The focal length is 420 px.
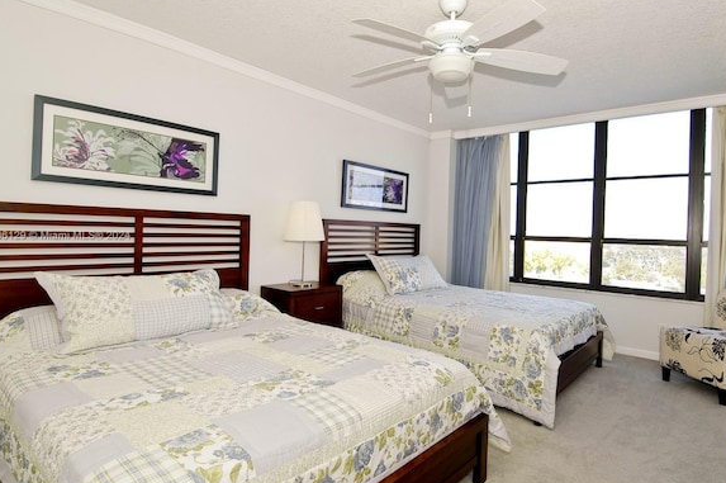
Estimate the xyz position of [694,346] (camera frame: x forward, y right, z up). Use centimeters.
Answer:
(325, 261, -83)

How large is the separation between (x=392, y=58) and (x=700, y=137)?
10.3ft

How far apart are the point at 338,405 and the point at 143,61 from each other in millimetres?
2566

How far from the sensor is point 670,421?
281 centimetres

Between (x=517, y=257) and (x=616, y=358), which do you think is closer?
(x=616, y=358)

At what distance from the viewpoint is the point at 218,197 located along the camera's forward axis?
3221mm

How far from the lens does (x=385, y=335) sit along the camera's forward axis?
11.7 ft

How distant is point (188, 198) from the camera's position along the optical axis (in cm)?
305

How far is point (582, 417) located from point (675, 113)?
3.14 m

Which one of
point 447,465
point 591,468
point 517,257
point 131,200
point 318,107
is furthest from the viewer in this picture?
point 517,257

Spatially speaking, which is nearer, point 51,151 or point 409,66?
point 51,151

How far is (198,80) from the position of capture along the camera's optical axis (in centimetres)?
305

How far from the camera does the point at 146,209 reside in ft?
9.25

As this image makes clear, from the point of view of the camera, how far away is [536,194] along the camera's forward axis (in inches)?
196

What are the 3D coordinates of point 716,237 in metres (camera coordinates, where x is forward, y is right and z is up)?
(3.73, 3.21, 0.04)

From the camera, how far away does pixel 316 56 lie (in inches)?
121

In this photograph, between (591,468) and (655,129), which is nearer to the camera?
(591,468)

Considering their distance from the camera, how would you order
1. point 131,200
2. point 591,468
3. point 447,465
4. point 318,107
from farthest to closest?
point 318,107
point 131,200
point 591,468
point 447,465

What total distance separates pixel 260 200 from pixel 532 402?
8.28ft

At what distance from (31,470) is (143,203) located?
72.8 inches

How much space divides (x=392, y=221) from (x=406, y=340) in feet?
6.02

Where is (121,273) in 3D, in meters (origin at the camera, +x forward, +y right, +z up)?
(2.74, -1.55, -0.20)

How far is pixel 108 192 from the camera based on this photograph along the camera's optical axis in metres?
2.68
